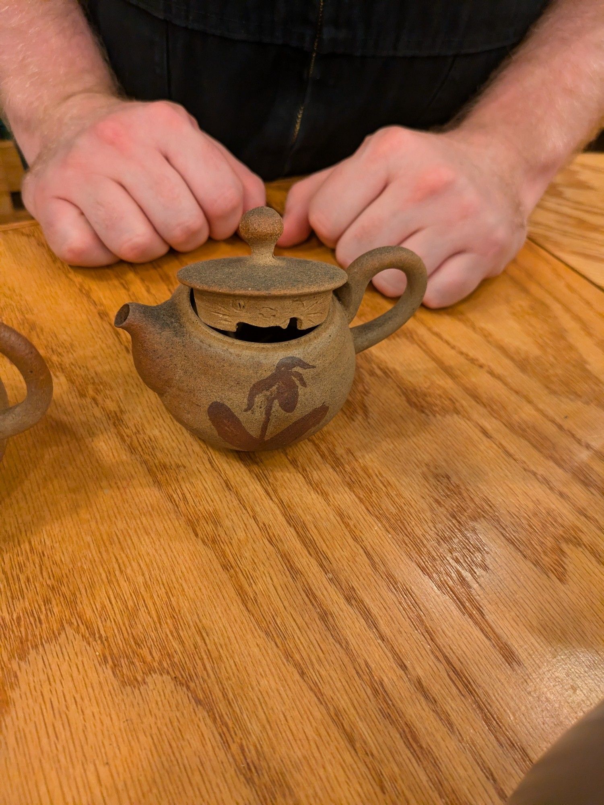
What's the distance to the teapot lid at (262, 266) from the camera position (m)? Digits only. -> 0.321
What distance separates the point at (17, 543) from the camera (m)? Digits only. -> 0.323
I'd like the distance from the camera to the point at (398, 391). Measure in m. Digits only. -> 0.411
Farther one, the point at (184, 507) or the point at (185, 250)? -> point at (185, 250)
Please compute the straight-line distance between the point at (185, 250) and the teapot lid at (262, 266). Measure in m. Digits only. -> 0.171
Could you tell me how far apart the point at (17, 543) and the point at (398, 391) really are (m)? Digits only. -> 0.192
